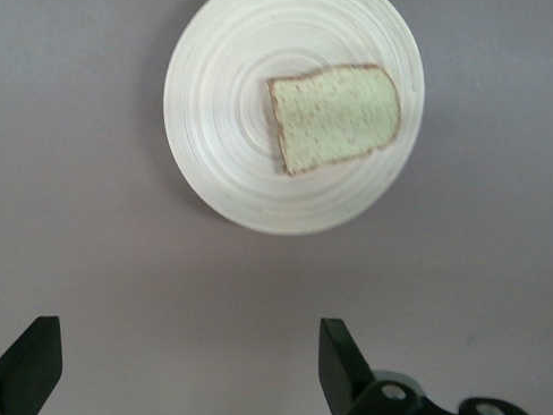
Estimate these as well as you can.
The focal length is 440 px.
Would it be wrong to call the bread at [335, 111] the larger one compared with the plate at [288, 19]? Return JSON.
Answer:
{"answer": "yes"}
Would a computed width ratio of the bread at [335, 111] over the plate at [288, 19] below one be a mistake? Return JSON.
Answer:
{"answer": "no"}
